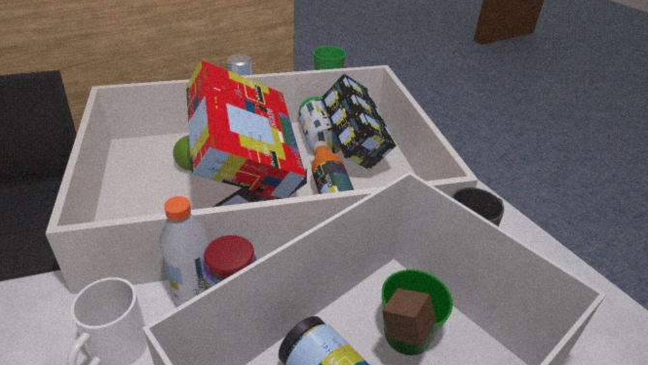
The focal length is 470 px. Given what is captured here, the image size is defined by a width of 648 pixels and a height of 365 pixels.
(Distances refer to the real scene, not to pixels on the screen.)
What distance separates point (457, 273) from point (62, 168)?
68.6cm

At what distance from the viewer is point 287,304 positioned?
1.941 feet

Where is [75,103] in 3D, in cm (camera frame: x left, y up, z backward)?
(66.3, 20.9, -123.4)

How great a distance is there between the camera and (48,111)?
0.780 meters

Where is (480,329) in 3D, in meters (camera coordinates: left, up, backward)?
(-0.211, -0.197, -0.654)

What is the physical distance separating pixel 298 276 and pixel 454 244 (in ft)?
0.692

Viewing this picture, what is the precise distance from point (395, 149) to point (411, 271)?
395mm

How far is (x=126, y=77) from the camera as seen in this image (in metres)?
1.262

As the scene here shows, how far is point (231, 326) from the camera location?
0.531 metres

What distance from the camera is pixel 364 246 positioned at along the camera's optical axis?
0.655 metres

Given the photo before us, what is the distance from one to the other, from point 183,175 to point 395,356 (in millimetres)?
499

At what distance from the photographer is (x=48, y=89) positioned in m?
0.764

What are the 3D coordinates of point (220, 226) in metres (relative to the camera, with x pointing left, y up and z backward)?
(0.143, -0.061, -0.653)

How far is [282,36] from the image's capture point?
1.433 meters

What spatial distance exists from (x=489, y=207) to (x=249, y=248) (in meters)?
0.370

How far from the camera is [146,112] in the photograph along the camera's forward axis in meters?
0.938

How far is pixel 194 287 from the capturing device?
618 mm
